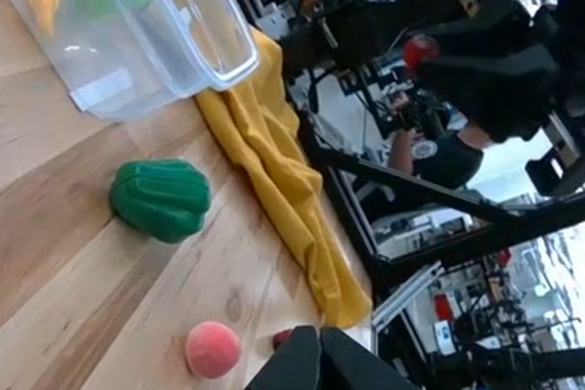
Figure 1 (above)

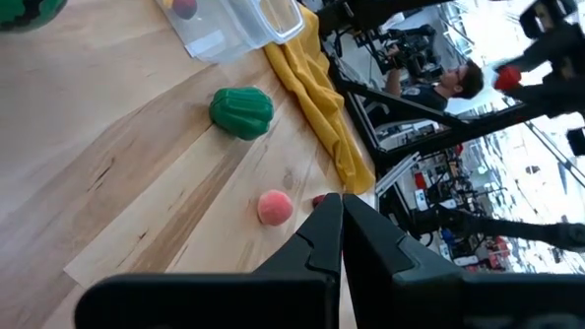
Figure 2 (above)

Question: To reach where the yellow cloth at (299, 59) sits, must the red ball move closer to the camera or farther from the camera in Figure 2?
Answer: farther

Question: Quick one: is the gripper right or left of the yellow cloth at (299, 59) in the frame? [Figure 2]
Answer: right

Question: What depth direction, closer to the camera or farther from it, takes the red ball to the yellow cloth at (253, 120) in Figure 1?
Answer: farther

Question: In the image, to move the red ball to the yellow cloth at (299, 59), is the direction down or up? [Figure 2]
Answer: up

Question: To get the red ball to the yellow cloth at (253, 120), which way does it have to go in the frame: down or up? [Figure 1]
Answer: up

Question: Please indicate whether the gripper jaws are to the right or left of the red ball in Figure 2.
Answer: right

